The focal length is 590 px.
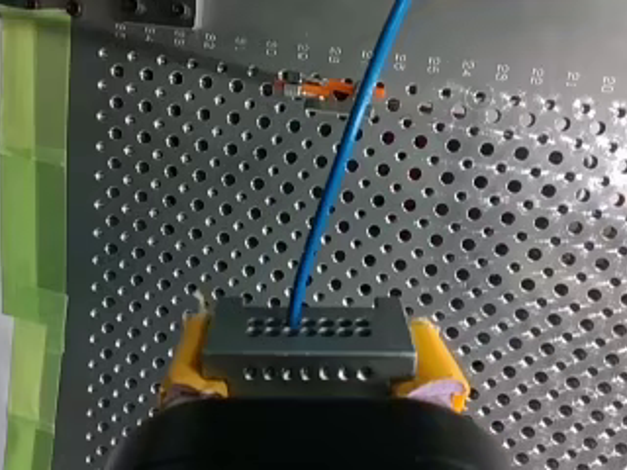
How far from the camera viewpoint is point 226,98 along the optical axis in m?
0.381

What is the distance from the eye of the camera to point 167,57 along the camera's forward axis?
1.251 ft

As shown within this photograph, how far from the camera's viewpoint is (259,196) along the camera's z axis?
39.1cm

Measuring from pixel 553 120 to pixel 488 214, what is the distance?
0.066m

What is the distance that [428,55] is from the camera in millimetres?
359

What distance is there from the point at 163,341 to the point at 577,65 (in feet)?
1.059

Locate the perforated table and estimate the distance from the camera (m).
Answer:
(608,108), 0.352 m

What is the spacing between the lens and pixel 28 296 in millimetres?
431

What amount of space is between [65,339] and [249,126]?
0.212 metres

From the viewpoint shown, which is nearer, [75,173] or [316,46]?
[316,46]

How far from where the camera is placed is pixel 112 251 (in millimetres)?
417

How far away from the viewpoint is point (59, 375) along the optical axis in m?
0.440

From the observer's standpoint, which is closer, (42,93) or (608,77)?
(608,77)

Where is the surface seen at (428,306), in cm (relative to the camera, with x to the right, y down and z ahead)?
(7.6, 4.7, 39.0)

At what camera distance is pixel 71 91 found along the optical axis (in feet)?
1.295

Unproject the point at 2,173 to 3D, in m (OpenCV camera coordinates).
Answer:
(-0.219, -0.043, 0.414)

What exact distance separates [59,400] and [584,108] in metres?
0.416
